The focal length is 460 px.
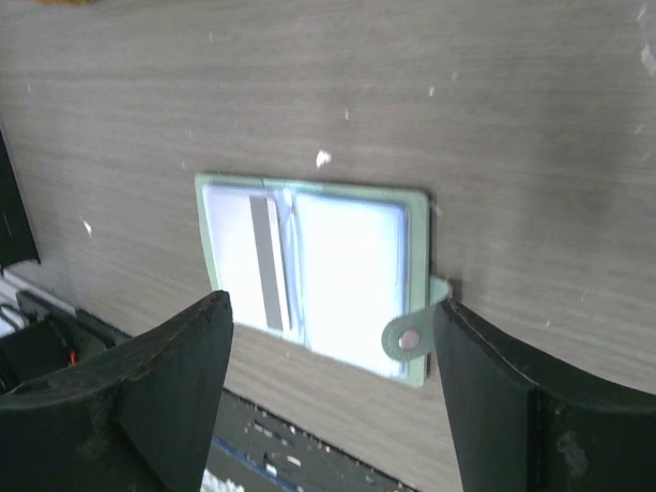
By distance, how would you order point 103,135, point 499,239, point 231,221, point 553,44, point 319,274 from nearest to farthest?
point 553,44 < point 499,239 < point 319,274 < point 231,221 < point 103,135

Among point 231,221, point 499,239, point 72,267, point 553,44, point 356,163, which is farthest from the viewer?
point 72,267

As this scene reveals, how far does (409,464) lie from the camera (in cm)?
27.3

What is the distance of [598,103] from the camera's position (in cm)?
16.1

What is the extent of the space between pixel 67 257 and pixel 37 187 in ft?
0.238

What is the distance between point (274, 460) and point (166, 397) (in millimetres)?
300

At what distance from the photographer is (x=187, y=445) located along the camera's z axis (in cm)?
10.6

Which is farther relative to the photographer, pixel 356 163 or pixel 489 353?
pixel 356 163

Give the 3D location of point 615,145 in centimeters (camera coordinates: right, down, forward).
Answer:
(10.3, -3.6, 16.2)

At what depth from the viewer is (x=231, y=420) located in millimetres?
378

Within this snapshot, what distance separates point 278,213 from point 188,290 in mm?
131

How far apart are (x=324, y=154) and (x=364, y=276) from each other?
0.218 ft

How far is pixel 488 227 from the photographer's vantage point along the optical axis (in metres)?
0.199

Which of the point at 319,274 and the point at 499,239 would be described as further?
the point at 319,274

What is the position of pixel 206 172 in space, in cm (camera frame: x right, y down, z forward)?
(-7.8, -4.7, 30.0)

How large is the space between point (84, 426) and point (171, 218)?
0.290 m

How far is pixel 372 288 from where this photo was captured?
241 mm

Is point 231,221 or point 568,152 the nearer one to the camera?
point 568,152

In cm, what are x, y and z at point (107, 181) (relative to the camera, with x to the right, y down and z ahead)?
(-17.7, -5.2, 37.6)

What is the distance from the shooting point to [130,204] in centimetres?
36.7

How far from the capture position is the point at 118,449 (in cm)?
7.3

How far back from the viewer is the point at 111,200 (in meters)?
0.381

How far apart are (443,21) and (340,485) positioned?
291mm
